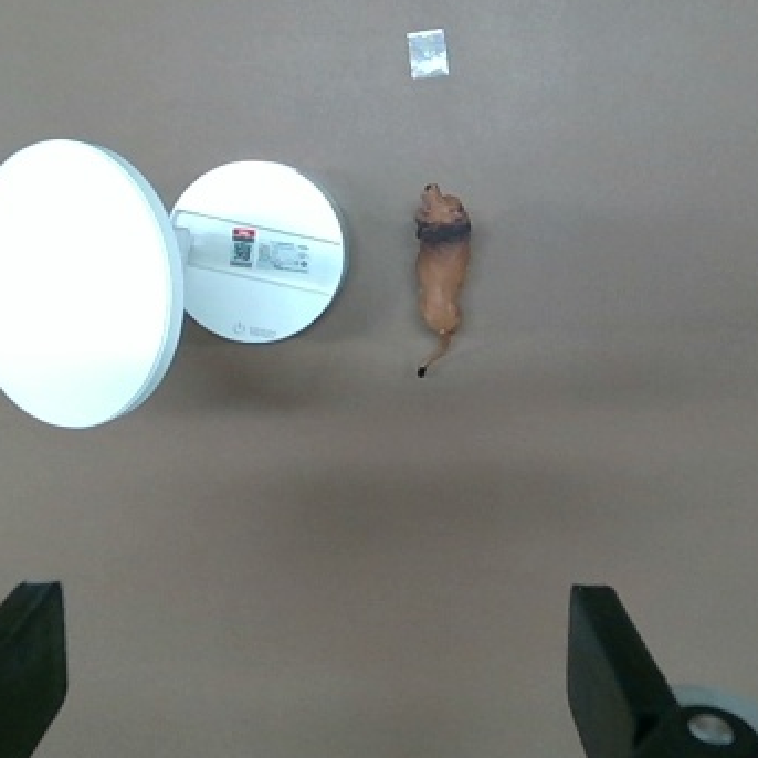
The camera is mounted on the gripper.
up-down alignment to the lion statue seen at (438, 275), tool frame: up 3.5 cm
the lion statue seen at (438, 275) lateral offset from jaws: right 4.9 cm
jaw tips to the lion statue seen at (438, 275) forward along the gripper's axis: 35.8 cm
